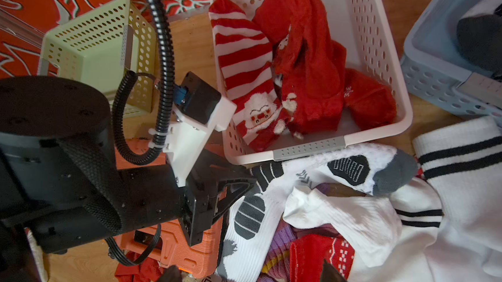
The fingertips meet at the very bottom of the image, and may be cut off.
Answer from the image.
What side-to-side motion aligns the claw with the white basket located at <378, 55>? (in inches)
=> From here, 5.9in to the right.
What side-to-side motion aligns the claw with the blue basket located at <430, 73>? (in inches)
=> From here, 7.4in to the right.
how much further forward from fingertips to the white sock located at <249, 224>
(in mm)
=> Around 151mm to go.
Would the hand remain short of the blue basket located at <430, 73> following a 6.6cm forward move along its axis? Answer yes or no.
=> yes
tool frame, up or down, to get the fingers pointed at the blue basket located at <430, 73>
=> The gripper should go up.
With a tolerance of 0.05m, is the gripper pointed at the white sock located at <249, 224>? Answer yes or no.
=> no
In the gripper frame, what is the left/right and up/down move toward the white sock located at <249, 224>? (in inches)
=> It's 0.1in to the left and 4.2in down.
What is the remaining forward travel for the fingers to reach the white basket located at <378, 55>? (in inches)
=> The white basket located at <378, 55>: 7.8in.
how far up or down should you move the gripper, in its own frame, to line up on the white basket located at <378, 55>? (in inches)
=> The gripper should go 3.7in up.
